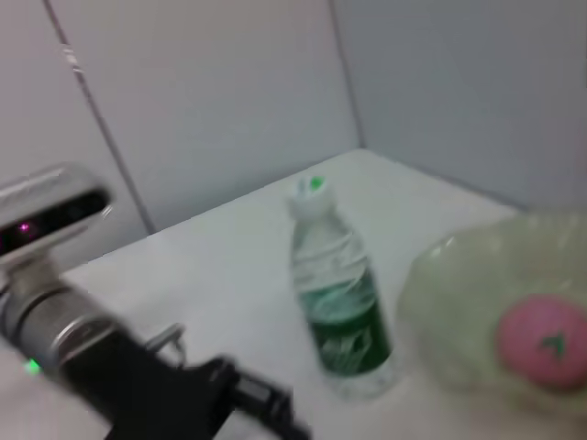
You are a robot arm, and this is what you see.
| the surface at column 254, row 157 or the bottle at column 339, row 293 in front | The bottle at column 339, row 293. |
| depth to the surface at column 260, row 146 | 33.0 inches. |
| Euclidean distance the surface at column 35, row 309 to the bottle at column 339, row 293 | 7.7 inches. |
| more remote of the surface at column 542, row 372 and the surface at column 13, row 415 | The surface at column 13, row 415. |
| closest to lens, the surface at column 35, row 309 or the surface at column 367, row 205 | The surface at column 35, row 309. |
